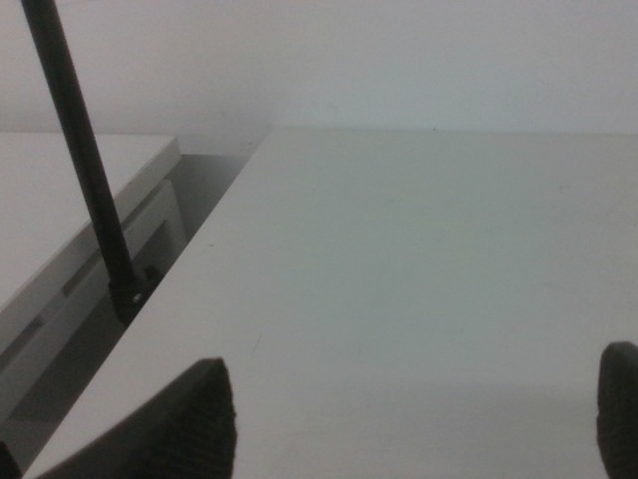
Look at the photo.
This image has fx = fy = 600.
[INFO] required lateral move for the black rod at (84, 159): left
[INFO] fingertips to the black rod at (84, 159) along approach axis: 327 mm
